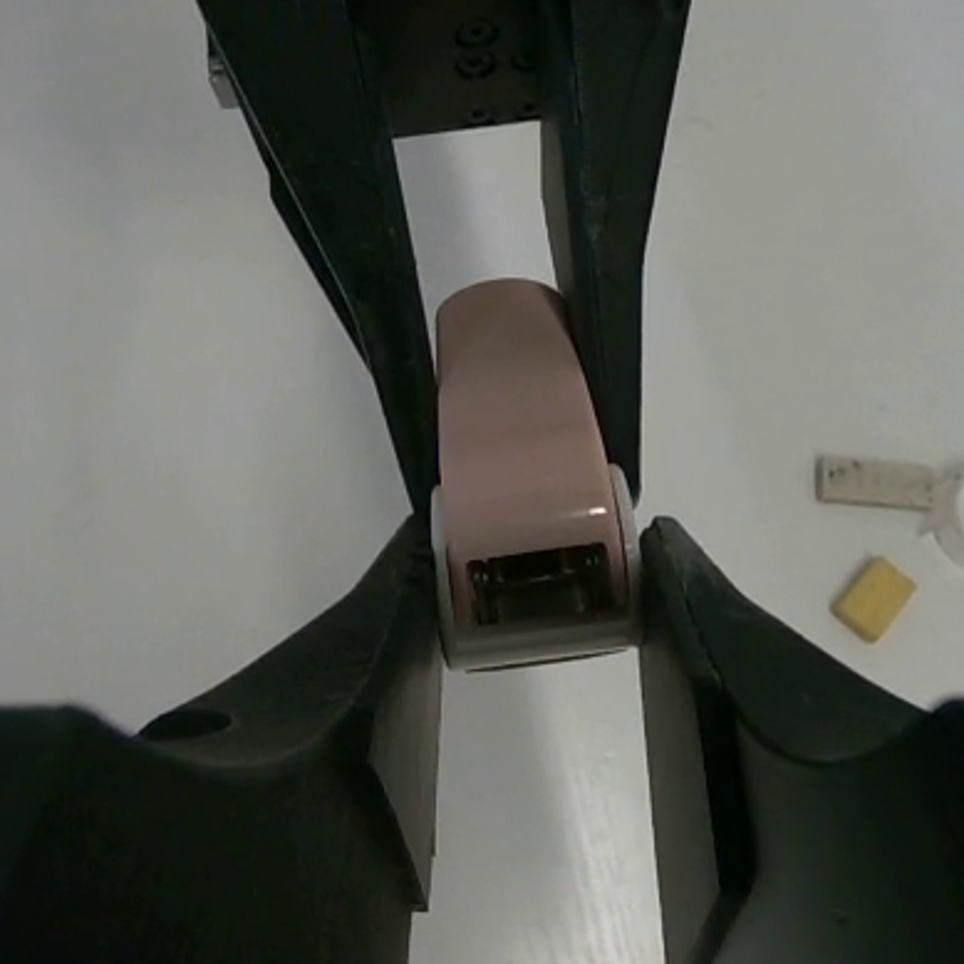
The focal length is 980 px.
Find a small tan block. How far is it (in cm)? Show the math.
Position in the image: (876, 595)
Edge pixels: (850, 630), (896, 569)
Span in the image = sqrt((896 - 850)^2 + (630 - 569)^2) = 76 px
Real span ≈ 3.5 cm
Distance = focal length * real span / span in the image = 980 * 3.5 / 76 = 45.1 cm
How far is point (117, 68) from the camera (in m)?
0.517
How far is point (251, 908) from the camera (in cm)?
3.0
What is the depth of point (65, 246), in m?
0.476
